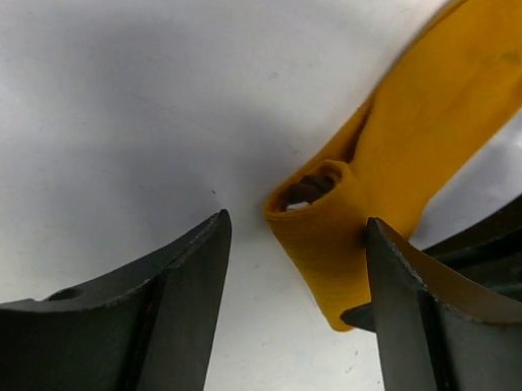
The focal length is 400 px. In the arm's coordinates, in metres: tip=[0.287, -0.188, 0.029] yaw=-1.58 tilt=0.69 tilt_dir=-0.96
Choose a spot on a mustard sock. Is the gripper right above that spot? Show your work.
Mustard sock: at (479, 59)
Going straight down, the gripper lands at: (291, 217)
Error right in the picture ≈ 0.109 m
Error up in the picture ≈ 0.046 m
Picture right, in the arm's axes = (cos(yaw), sin(yaw)) = (cos(-1.58), sin(-1.58)) = (-0.009, -1.000)
Picture up, in the arm's axes = (-sin(yaw), cos(yaw)) = (1.000, -0.009)
Move = error right × picture right + error up × picture up = 0.109 × (-0.009, -1.000) + 0.046 × (1.000, -0.009) = (0.045, -0.109) m
Goal = tip + move = (0.287, -0.188) + (0.045, -0.109) = (0.332, -0.297) m
Distance to move = √(0.045² + (-0.109)²) = 0.118 m
Lined up (within 0.02 m)? 0.118 ≥ 0.02, so no
